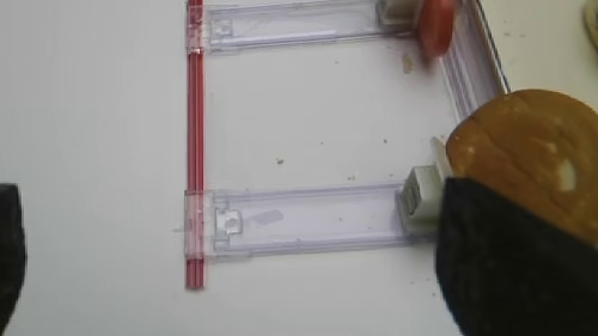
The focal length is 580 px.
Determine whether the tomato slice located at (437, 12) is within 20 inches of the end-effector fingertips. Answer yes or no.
Yes
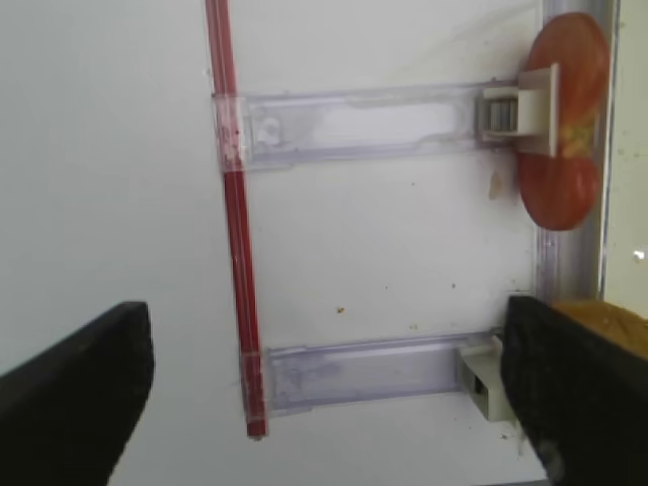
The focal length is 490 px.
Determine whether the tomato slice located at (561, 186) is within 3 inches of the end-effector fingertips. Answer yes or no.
No
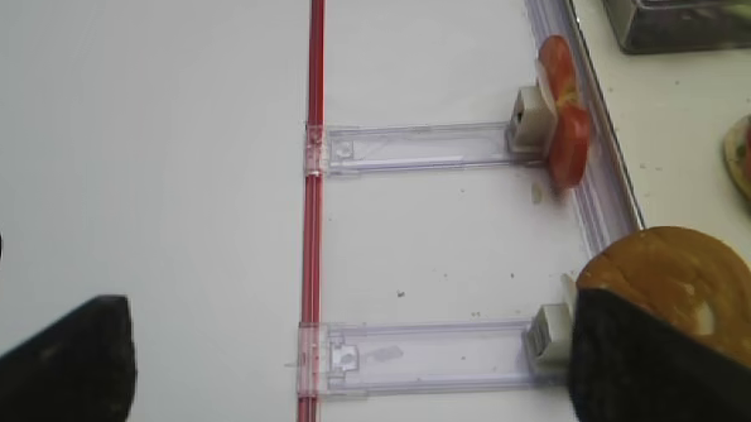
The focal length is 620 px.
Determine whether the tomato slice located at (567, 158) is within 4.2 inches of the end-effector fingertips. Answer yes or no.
No
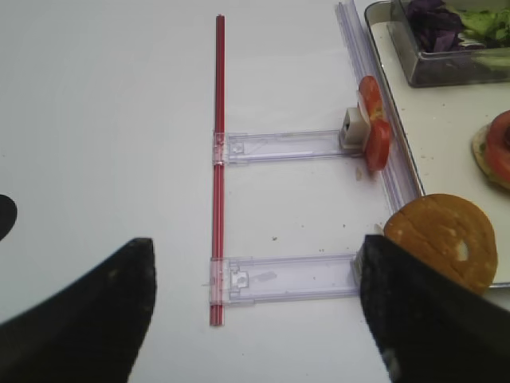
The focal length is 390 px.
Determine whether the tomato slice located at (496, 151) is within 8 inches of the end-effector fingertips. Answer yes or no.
No
